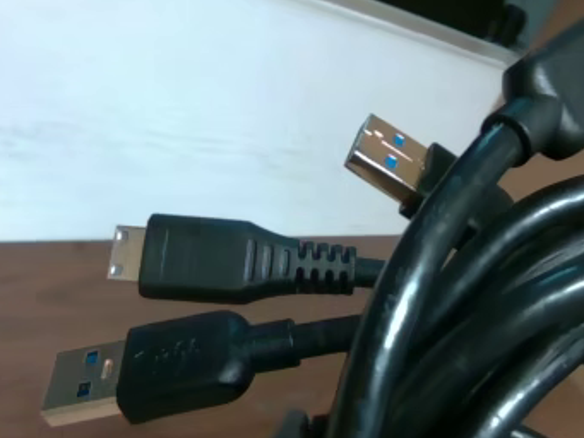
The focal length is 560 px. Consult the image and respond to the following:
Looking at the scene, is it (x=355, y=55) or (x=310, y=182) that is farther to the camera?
(x=310, y=182)

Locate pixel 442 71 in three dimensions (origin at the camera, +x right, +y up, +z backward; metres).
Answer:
(0.245, 0.240, -0.887)

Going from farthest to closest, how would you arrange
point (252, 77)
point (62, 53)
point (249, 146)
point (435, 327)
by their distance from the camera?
point (249, 146) → point (252, 77) → point (62, 53) → point (435, 327)

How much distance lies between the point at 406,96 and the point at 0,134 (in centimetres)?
55.6

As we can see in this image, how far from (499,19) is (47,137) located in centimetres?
77.7

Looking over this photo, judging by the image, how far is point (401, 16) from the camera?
82.8 cm

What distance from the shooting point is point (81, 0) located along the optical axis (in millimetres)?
593

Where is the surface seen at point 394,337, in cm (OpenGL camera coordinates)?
(1.2, -1.4, -6.6)

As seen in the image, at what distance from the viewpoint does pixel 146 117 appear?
693mm

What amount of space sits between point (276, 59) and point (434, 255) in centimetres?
69.6

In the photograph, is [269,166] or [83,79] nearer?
[83,79]

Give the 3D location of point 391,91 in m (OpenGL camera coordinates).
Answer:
(0.155, 0.197, -0.857)

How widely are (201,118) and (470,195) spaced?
2.231 feet

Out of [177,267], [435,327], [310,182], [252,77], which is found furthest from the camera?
[310,182]

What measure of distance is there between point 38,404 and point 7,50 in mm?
340

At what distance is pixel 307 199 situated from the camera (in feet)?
2.95

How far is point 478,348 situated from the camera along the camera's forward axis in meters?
0.07

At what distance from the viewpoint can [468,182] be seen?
0.246 feet

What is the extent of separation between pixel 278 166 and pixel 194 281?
72.1cm

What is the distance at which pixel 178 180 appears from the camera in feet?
2.51

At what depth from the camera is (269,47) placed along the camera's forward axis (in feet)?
2.36

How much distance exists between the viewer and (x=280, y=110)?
78.0 centimetres
